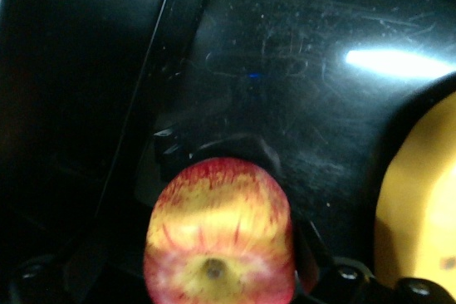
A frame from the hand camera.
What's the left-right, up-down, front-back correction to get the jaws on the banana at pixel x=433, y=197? Approximately 101 millimetres to the right, 30 millimetres up and 26 millimetres back.
